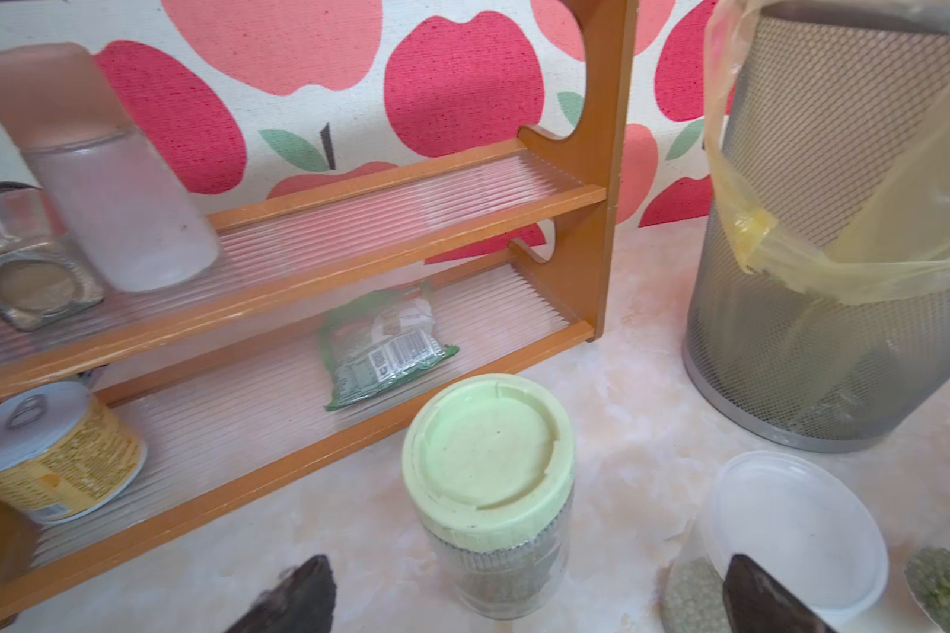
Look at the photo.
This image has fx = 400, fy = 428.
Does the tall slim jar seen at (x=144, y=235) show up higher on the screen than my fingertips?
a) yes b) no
a
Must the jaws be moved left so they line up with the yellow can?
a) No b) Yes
b
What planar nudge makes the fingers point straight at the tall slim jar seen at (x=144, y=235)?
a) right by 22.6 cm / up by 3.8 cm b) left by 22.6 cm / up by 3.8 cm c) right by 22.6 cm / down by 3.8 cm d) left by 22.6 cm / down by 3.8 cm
b
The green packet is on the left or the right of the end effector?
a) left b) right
a
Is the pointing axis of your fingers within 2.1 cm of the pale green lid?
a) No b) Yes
a
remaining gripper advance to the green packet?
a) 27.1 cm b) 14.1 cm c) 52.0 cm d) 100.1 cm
a
